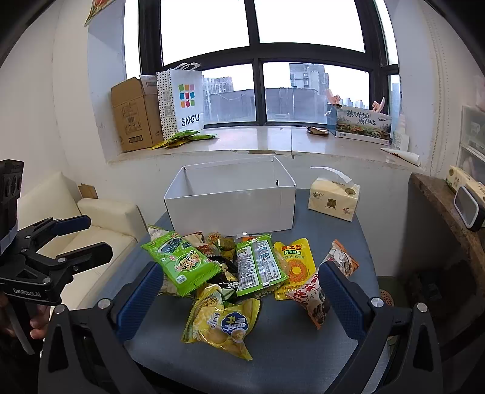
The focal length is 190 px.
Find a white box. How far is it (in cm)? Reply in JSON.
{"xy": [231, 197], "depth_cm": 38.6}
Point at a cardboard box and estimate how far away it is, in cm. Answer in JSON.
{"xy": [137, 112], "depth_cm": 73.8}
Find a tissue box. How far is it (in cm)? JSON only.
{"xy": [334, 198], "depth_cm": 43.9}
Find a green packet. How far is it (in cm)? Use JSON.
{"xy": [184, 264], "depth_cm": 28.4}
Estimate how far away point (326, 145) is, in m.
0.622
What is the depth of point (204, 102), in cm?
106.8
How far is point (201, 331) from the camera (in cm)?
22.2
